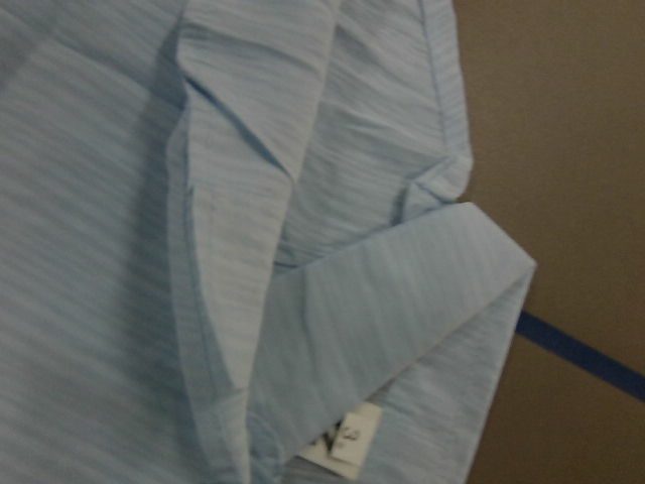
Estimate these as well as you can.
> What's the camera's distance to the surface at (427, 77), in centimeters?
The camera is 20 centimeters from the surface at (427, 77).
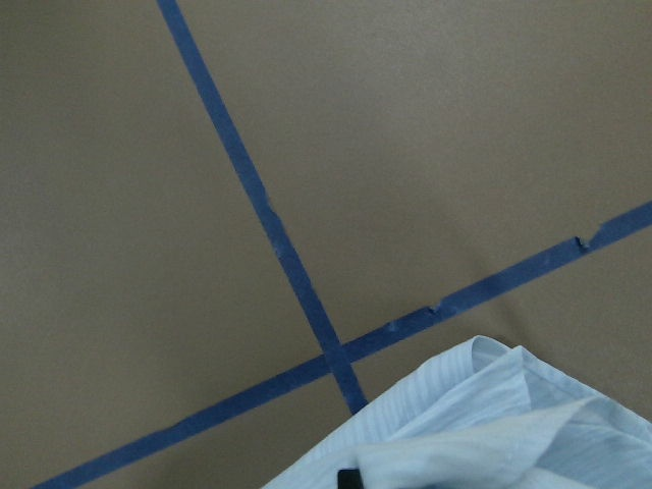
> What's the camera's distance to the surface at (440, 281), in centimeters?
The camera is 22 centimeters from the surface at (440, 281).
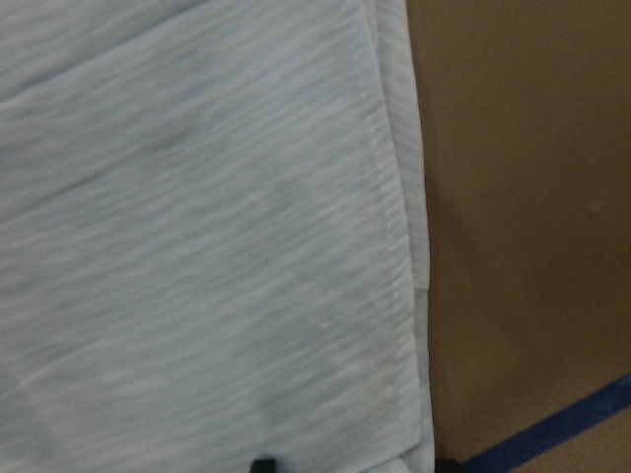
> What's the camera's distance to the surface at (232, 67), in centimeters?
The camera is 14 centimeters from the surface at (232, 67).
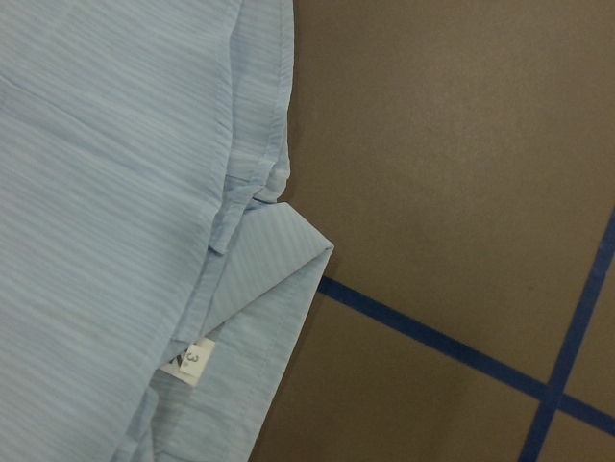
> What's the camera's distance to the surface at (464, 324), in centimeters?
The camera is 25 centimeters from the surface at (464, 324).
